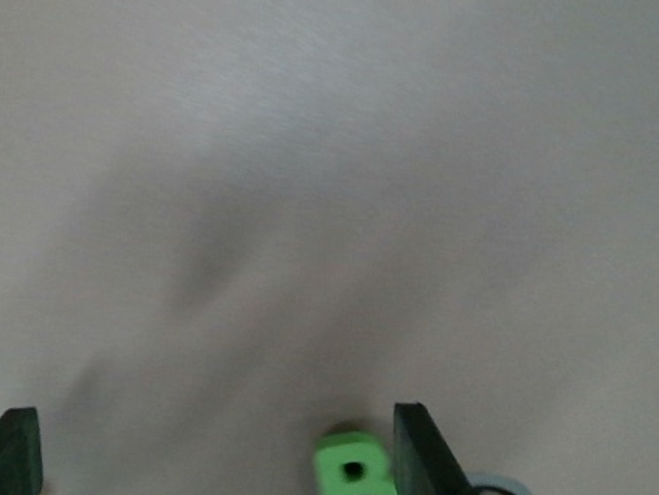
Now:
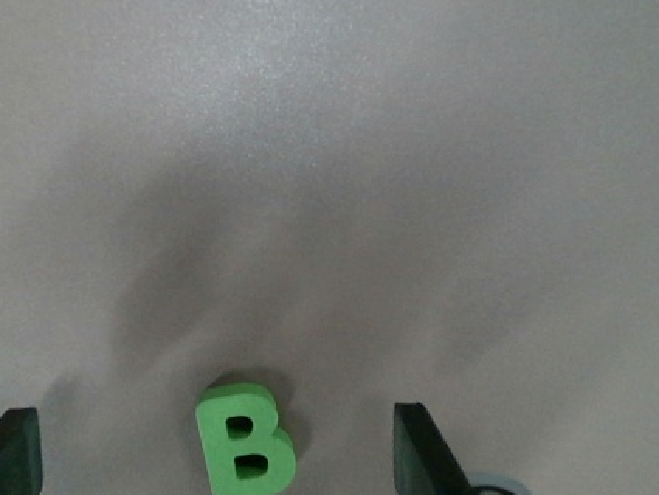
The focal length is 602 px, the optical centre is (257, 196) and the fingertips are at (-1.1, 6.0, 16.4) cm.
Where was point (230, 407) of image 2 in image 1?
[345, 454]
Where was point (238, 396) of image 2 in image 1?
[351, 445]
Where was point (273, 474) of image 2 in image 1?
out of view
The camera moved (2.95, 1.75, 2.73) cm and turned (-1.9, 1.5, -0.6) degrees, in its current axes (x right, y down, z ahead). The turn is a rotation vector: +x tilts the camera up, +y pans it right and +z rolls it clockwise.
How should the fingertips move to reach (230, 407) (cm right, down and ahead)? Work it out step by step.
Same point in image 1: (345, 454)
Lens distortion: small
With the camera's turn undone = (345, 454) rotated by (1.9, -1.5, 0.6) degrees = (325, 431)
Shift in x = 325 - 230 = 95 px
Pixels from centre = 325 - 257 = 68 px
Depth = (focal length * move right - pixels from centre * move ahead) / shift = (602 * 2.95 - 68 * 2.73) / 95 = (1775.9 - 185.64) / 95 = 1590.26 / 95 = 16.7 cm
Right of the camera = (x - centre x) * depth / focal length = (230 - 257) * 16.7 / 602 = -0.7 cm
Down from the camera = (y - centre y) * depth / focal length = (407 - 196) * 16.7 / 602 = 5.9 cm
From the fingertips = (right, down, depth) - fingertips = (-0.7, 5.9, 16.7) - (-1.1, 6.0, 16.4) = (0.4, -0.1, 0.3) cm
Is that point where the fingertips would close? yes
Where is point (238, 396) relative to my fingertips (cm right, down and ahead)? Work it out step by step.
Same point in image 1: (351, 445)
Lens distortion: small
With the camera's turn undone = (351, 445) rotated by (1.9, -1.5, 0.6) degrees = (331, 422)
Shift in x = 331 - 238 = 93 px
Pixels from centre = 331 - 257 = 74 px
Depth = (focal length * move right - pixels from centre * move ahead) / shift = (602 * 2.95 - 74 * 2.73) / 93 = (1775.9 - 202.02) / 93 = 1573.88 / 93 = 16.9 cm
Right of the camera = (x - centre x) * depth / focal length = (238 - 257) * 16.9 / 602 = -0.5 cm
Down from the camera = (y - centre y) * depth / focal length = (396 - 196) * 16.9 / 602 = 5.6 cm
From the fingertips = (right, down, depth) - fingertips = (-0.5, 5.6, 16.9) - (-1.1, 6.0, 16.4) = (0.6, -0.4, 0.5) cm
Is that point where the fingertips would close? maybe
